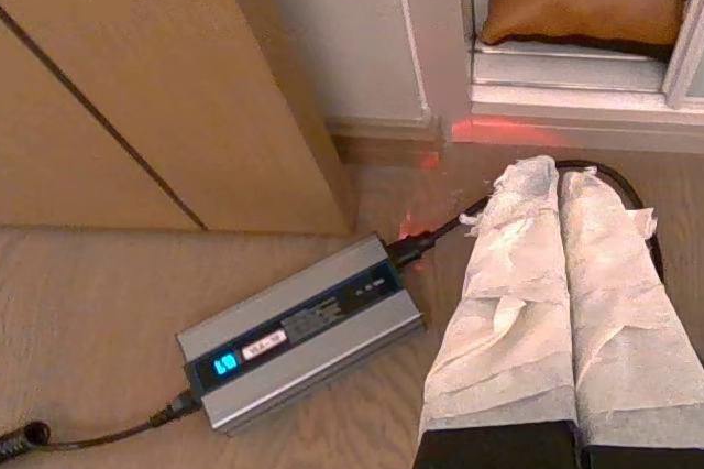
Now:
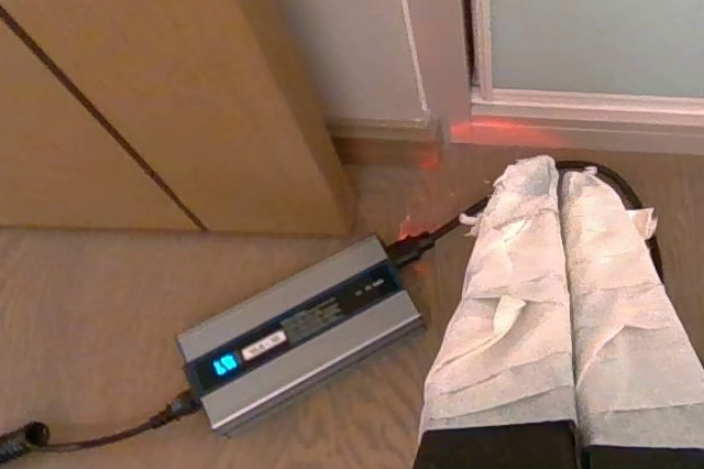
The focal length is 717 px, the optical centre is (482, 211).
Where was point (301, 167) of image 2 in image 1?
[302, 167]
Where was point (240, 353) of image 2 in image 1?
[240, 353]
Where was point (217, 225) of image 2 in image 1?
[217, 224]
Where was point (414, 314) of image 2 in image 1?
[414, 313]
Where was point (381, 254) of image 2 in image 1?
[381, 254]
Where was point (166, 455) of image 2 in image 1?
[167, 454]
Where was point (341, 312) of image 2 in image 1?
[341, 311]
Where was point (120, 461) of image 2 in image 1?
[121, 460]
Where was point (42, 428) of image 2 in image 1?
[43, 427]
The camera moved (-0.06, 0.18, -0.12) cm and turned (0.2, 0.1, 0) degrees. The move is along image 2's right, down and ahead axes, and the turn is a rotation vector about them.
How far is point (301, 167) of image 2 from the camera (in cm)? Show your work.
Same point in image 1: (302, 167)
Lens distortion: small
Without the rotation = (302, 167) rotated by (-0.2, -0.1, 0) degrees = (301, 169)
Parallax in y = 169 − 167 = 2 px, too small to triangulate
Estimated depth ≈ 64.2 cm
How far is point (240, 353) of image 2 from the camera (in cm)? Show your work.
Same point in image 1: (240, 353)
Lens distortion: small
Without the rotation = (240, 353) rotated by (-0.2, -0.1, 0) degrees = (238, 356)
Parallax in y = 356 − 353 = 3 px, too small to triangulate
Estimated depth ≈ 69.2 cm
